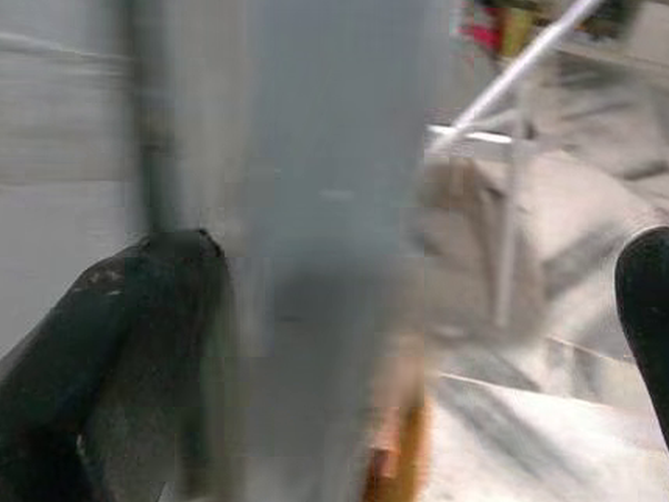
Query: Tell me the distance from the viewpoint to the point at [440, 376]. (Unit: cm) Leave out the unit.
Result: 104.5
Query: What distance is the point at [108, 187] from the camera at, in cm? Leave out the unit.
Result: 11.3
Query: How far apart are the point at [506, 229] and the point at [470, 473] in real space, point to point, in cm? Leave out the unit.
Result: 37.4
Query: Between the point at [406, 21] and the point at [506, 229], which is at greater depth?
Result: point at [506, 229]
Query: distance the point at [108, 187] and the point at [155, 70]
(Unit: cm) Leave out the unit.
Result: 2.8
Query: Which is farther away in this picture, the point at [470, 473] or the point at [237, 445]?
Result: point at [470, 473]
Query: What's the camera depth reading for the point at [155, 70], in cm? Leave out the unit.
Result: 9.4
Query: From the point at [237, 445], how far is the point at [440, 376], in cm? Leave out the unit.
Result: 94.5
